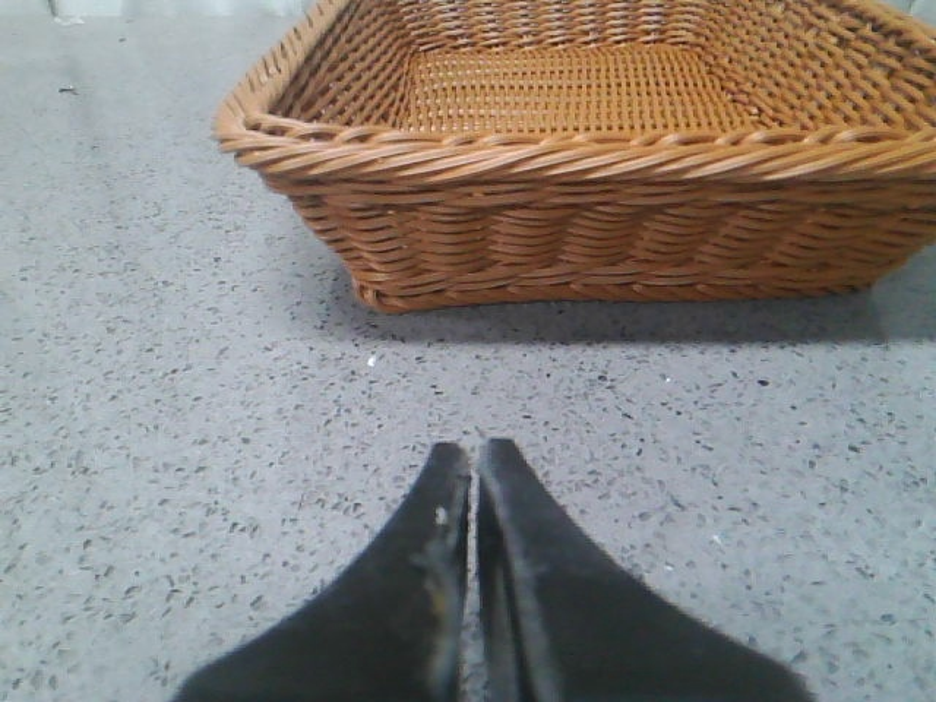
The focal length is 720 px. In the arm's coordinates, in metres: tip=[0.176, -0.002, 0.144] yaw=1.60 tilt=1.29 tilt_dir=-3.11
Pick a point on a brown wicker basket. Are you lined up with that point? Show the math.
Brown wicker basket: at (478, 149)
Where the gripper would land if lowered vertically: (460, 664)
Error right in the picture ~ 0.003 m
Error up in the picture ~ 0.096 m
Picture right, in the arm's axes = (cos(yaw), sin(yaw)) = (cos(1.60), sin(1.60)) = (-0.029, 1.000)
Picture up, in the arm's axes = (-sin(yaw), cos(yaw)) = (-1.000, -0.029)
Move = error right * picture right + error up * picture up = 0.003 * (-0.029, 1.000) + 0.096 * (-1.000, -0.029) = (-0.096, 0.000) m
Target = tip + move = (0.176, -0.002) + (-0.096, 0.000) = (0.080, -0.002) m
Distance to move = sqrt((-0.096)**2 + 0.000**2) = 0.096 m
Lined up (within 0.02 m)? 0.096 >= 0.02, so no
